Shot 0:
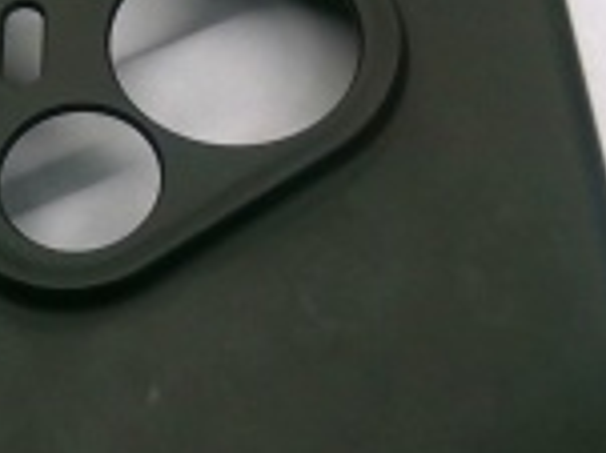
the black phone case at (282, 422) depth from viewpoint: 8.6 centimetres
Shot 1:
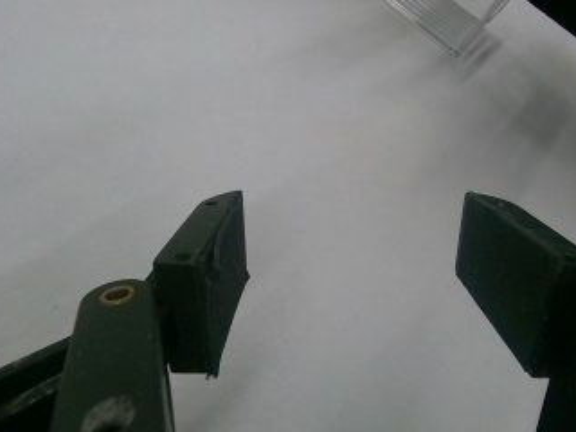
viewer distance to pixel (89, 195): 16.9 centimetres
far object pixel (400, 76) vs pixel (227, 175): pixel (400, 76)
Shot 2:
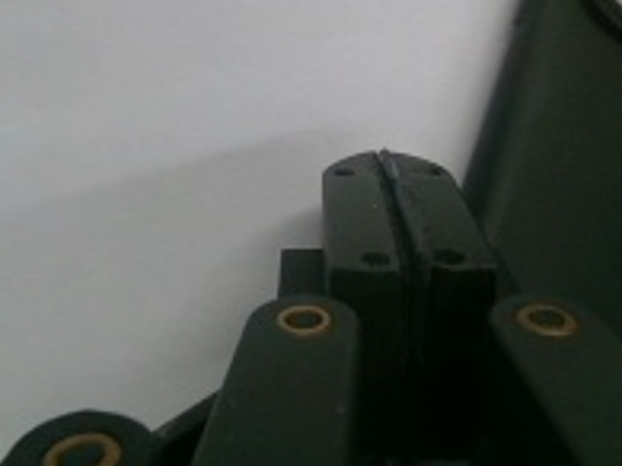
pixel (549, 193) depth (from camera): 10.9 centimetres
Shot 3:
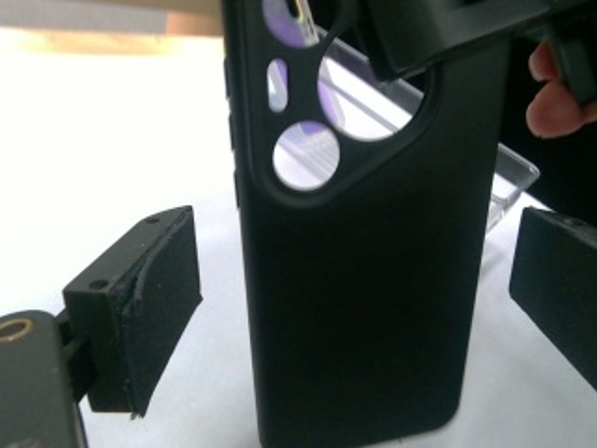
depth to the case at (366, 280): 11.9 centimetres
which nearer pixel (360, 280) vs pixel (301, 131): pixel (360, 280)
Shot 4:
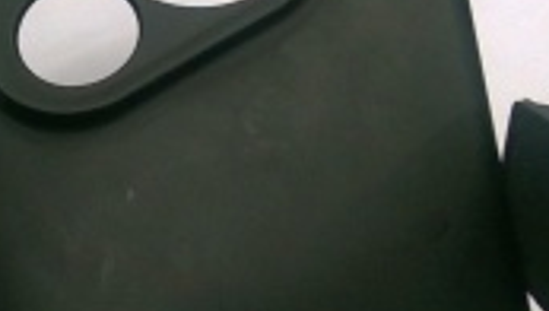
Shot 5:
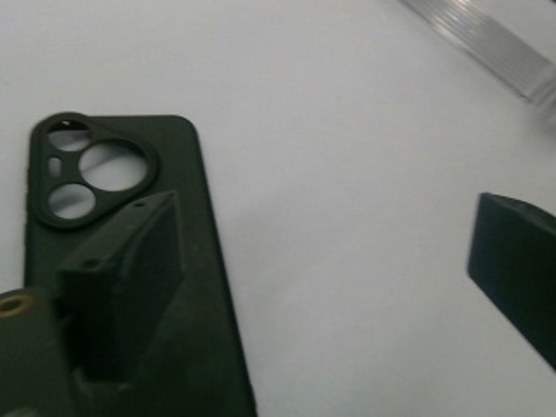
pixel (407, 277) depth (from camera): 20.1 centimetres
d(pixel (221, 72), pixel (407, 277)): 16.9 centimetres
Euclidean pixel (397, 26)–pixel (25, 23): 27.7 centimetres
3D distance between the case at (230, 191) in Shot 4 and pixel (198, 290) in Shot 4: 1.2 centimetres
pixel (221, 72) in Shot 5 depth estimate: 24.3 centimetres
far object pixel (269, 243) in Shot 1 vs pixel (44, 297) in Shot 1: pixel (269, 243) in Shot 1
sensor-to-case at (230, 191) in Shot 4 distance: 8.4 centimetres
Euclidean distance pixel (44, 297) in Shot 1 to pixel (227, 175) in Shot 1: 9.1 centimetres
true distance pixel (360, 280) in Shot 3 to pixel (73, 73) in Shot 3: 32.7 centimetres
